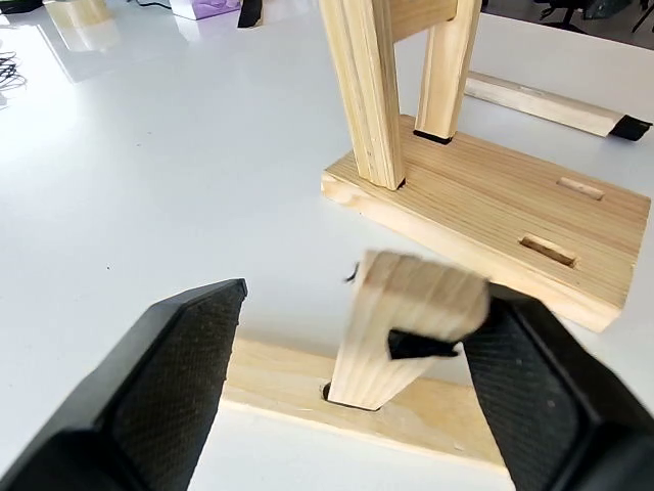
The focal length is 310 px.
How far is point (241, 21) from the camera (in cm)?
61.4
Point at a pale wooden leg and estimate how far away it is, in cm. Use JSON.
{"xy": [358, 25], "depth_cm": 17.2}
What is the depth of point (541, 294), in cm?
21.2
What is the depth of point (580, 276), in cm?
20.4
